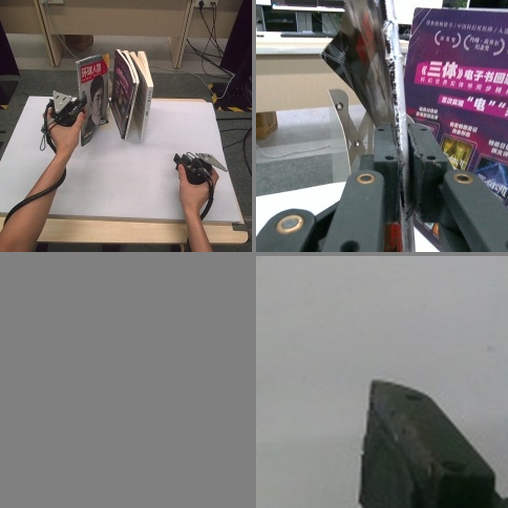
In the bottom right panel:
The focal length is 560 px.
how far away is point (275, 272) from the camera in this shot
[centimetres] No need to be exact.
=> Point (275, 272) sits 25 cm from the camera.
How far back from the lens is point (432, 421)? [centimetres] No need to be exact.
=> The range from the camera to point (432, 421) is 9 cm.
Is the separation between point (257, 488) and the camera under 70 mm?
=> No.
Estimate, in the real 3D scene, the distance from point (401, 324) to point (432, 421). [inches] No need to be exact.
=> The distance of point (401, 324) from point (432, 421) is about 5 in.
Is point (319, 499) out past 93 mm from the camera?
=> Yes.
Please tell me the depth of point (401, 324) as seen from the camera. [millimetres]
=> Relative to the camera, point (401, 324) sits at a depth of 214 mm.
